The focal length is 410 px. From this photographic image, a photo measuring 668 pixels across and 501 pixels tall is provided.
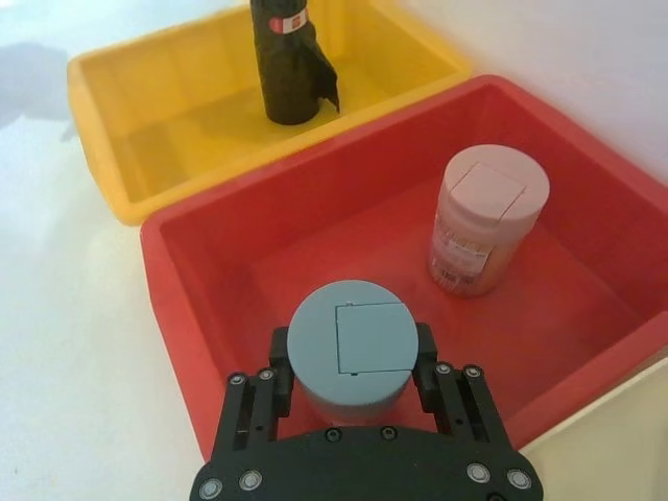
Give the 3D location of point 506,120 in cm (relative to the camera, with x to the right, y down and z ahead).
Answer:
(10.8, -8.2, 25.7)

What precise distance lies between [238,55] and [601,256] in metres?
0.310

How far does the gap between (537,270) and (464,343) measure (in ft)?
0.223

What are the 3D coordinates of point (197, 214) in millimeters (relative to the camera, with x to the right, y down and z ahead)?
(-72, -19, 215)

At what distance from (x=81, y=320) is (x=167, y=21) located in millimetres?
360

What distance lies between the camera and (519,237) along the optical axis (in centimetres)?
19.8

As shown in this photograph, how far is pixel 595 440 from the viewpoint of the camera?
0.200m

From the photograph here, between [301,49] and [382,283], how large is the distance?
0.173 meters

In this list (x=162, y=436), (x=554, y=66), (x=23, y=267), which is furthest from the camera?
(x=23, y=267)

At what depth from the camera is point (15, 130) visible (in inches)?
14.25

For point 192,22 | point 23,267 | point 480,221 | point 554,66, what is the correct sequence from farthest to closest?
point 192,22, point 23,267, point 554,66, point 480,221

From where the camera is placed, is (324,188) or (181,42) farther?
(181,42)

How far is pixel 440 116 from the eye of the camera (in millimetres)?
254

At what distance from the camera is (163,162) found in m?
0.328

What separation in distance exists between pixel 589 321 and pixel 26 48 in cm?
57.4

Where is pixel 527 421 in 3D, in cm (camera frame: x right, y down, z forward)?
(6.8, 6.0, 14.4)

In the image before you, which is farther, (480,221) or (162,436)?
(162,436)

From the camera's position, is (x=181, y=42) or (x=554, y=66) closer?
(x=554, y=66)

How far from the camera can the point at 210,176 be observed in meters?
0.223

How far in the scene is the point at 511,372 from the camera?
0.731 ft

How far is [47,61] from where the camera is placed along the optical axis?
418 mm

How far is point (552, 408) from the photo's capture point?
0.146m

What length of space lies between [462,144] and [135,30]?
0.386 meters
